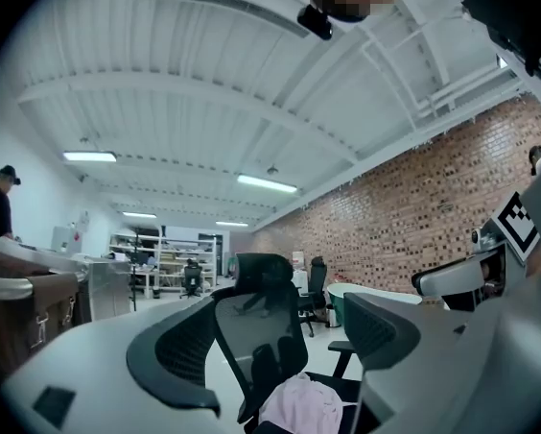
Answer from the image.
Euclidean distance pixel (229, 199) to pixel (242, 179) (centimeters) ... 203
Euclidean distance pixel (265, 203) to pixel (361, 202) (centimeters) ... 310
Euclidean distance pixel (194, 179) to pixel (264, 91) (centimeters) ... 251
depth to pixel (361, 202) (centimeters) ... 217
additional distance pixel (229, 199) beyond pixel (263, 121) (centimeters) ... 252
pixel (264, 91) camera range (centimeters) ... 142
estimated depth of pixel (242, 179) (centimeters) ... 247
